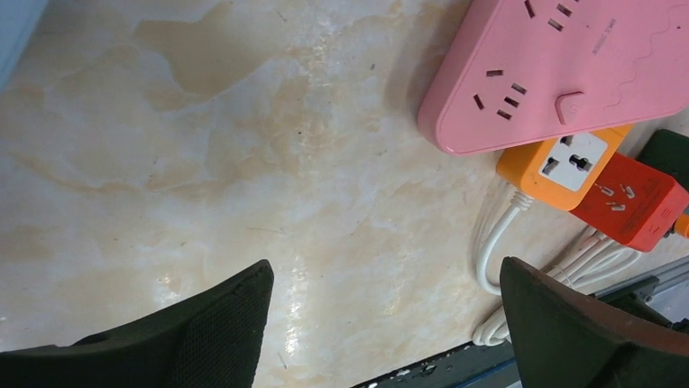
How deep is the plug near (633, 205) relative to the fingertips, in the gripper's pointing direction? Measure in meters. 0.117 m
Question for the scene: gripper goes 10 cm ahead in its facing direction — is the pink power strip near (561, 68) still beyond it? No
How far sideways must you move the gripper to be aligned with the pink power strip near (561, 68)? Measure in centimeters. Right by 7.8 cm
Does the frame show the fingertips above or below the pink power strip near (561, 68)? Below
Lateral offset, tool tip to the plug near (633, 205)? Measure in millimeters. Right by 187 mm
